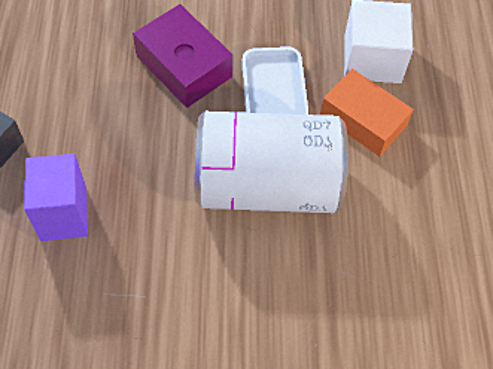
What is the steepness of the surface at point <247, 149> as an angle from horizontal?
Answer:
16°.
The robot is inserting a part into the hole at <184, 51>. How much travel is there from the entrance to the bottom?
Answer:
0.003 metres.
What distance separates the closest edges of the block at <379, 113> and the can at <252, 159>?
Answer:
0.021 metres.
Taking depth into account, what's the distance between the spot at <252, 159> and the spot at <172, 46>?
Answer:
0.149 metres.
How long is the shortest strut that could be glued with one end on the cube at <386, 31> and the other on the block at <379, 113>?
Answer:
0.006 metres.
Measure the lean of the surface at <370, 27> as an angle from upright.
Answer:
90°.
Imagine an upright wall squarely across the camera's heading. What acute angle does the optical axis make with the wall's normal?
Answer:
63°.
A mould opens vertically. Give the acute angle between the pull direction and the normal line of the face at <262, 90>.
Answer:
0°.
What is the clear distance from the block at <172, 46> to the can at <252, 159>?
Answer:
0.037 metres.
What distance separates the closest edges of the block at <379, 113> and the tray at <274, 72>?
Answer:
0.011 metres.
